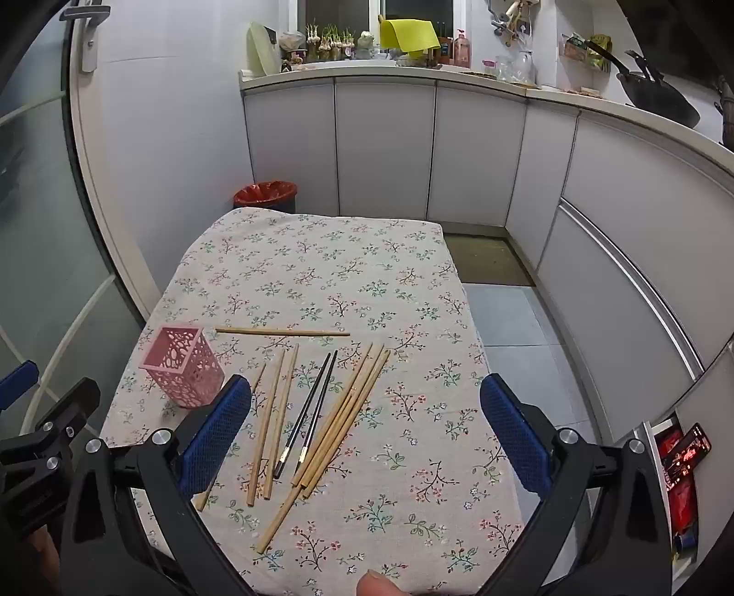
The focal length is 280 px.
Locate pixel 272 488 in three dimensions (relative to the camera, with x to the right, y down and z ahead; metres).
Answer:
(-0.106, 0.211, 0.252)

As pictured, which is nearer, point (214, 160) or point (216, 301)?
point (216, 301)

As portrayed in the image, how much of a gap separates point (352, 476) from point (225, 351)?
0.900 feet

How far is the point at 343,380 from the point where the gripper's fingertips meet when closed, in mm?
254

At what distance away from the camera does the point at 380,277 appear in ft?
1.77

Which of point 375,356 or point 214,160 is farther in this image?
point 214,160

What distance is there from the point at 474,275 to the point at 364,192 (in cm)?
58.0

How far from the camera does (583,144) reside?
548mm

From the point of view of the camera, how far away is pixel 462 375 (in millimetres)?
368

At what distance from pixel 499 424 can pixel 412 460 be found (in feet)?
0.77

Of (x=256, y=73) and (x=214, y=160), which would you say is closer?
(x=214, y=160)

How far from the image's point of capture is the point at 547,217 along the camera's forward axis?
2.724 feet

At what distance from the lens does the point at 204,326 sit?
1.446ft

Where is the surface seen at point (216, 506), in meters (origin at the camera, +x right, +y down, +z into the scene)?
(-0.172, 0.236, 0.223)

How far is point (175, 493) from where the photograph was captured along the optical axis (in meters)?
0.04

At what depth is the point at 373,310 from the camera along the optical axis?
1.552 ft

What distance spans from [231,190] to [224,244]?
48.6 centimetres

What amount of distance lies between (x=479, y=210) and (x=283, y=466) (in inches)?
49.09

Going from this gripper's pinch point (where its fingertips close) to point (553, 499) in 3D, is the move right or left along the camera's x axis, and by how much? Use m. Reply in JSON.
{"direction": "right", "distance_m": 0.042}

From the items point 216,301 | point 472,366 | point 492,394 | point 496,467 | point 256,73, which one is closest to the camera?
point 492,394

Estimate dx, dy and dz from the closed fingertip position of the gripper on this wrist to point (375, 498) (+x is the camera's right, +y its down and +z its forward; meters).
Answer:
(0.008, 0.175, 0.118)

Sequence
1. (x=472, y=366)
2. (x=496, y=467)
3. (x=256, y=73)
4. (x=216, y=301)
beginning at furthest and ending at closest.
(x=256, y=73) → (x=216, y=301) → (x=472, y=366) → (x=496, y=467)

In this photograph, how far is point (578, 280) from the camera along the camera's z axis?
0.67 m

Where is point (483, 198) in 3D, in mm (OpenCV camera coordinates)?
(522, -454, 1140)

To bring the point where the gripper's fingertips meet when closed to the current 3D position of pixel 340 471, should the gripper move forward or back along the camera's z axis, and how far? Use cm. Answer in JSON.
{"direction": "forward", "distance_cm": 14.4}

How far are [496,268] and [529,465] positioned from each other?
116.8 cm

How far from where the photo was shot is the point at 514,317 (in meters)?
0.89
